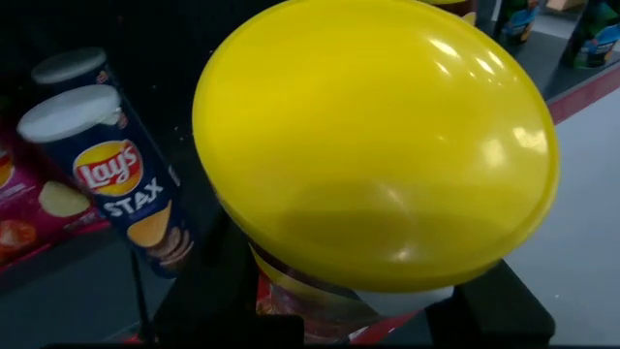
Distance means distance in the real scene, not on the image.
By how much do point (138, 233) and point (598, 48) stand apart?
75.2 centimetres

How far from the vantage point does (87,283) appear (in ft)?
1.210

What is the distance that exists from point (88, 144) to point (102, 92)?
44 millimetres

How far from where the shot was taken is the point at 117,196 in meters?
0.264

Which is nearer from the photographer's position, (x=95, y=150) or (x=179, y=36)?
(x=95, y=150)

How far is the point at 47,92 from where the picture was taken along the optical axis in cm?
32.6

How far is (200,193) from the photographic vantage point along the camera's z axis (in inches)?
17.74

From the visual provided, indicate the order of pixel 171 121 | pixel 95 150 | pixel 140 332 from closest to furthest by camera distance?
pixel 95 150, pixel 140 332, pixel 171 121

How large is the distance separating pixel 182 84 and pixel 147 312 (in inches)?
13.61

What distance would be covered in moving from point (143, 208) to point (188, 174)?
211 mm

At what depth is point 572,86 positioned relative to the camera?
517 millimetres

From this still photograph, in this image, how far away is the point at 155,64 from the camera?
1.558ft

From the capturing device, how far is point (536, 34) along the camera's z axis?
680mm

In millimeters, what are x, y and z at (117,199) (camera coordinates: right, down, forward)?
(-165, 15, 265)

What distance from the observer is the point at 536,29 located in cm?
68.3

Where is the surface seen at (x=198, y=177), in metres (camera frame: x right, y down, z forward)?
(-0.172, -0.006, 0.476)

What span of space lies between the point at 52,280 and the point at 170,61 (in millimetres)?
336

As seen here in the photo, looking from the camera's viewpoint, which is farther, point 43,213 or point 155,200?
point 43,213

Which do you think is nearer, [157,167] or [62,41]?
[157,167]

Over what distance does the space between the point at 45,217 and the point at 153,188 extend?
21.8 cm

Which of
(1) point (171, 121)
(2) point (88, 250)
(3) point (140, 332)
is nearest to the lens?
(3) point (140, 332)

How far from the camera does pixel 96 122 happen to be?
0.230 m

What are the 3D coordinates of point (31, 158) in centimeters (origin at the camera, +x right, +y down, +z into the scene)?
(-33.8, -2.8, 37.6)
